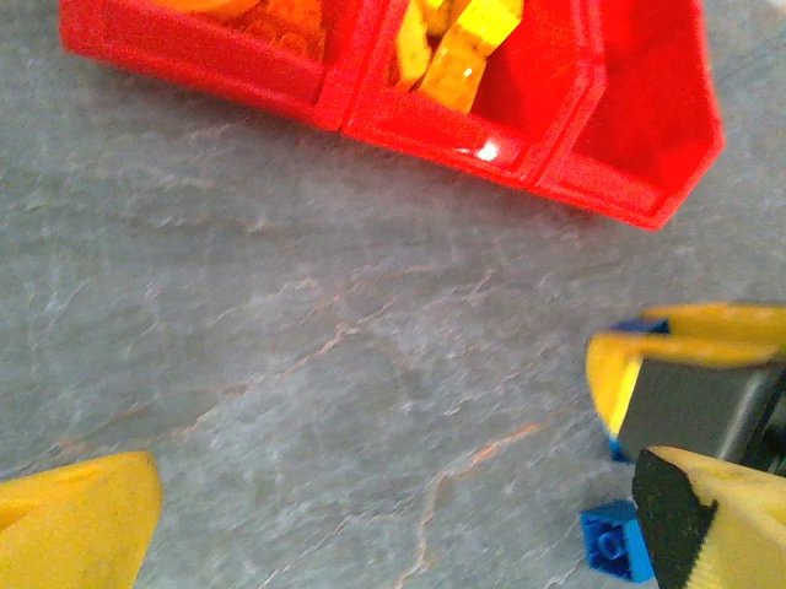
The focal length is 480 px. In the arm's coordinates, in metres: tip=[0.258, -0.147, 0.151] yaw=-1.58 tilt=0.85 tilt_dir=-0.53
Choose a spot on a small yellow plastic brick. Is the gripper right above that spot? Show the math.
Small yellow plastic brick: pixel (455, 74)
Where the gripper would land: (241, 448)
Error right in the image ≈ 0.104 m
Error up in the image ≈ 0.211 m
Image right, in the arm's axes = (cos(yaw), sin(yaw)) = (cos(-1.58), sin(-1.58)) = (-0.009, -1.000)
Image up, in the arm's axes = (-sin(yaw), cos(yaw)) = (1.000, -0.009)
Move = error right × image right + error up × image up = 0.104 × (-0.009, -1.000) + 0.211 × (1.000, -0.009) = (0.210, -0.106) m
Target = tip + move = (0.258, -0.147) + (0.210, -0.106) = (0.468, -0.253) m
Distance to move = √(0.210² + (-0.106)²) = 0.235 m
Lined up (within 0.02 m)? 0.235 ≥ 0.02, so no
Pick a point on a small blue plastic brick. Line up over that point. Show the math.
Small blue plastic brick: pixel (615, 545)
Where the gripper would land: (241, 448)
Error right in the image ≈ 0.206 m
Error up in the image ≈ -0.059 m
Image right, in the arm's axes = (cos(yaw), sin(yaw)) = (cos(-1.58), sin(-1.58)) = (-0.009, -1.000)
Image up, in the arm's axes = (-sin(yaw), cos(yaw)) = (1.000, -0.009)
Move = error right × image right + error up × image up = 0.206 × (-0.009, -1.000) + (-0.059) × (1.000, -0.009) = (-0.061, -0.205) m
Target = tip + move = (0.258, -0.147) + (-0.061, -0.205) = (0.197, -0.352) m
Distance to move = √((-0.061)² + (-0.205)²) = 0.214 m
Lined up to begin with (within 0.02 m)? 0.214 ≥ 0.02, so no
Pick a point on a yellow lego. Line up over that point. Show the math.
Yellow lego: pixel (489, 21)
Where the gripper would land: (241, 448)
Error right in the image ≈ 0.121 m
Error up in the image ≈ 0.244 m
Image right, in the arm's axes = (cos(yaw), sin(yaw)) = (cos(-1.58), sin(-1.58)) = (-0.009, -1.000)
Image up, in the arm's axes = (-sin(yaw), cos(yaw)) = (1.000, -0.009)
Move = error right × image right + error up × image up = 0.121 × (-0.009, -1.000) + 0.244 × (1.000, -0.009) = (0.243, -0.123) m
Target = tip + move = (0.258, -0.147) + (0.243, -0.123) = (0.501, -0.270) m
Distance to move = √(0.243² + (-0.123)²) = 0.272 m
Lined up to begin with (within 0.02 m)? 0.272 ≥ 0.02, so no
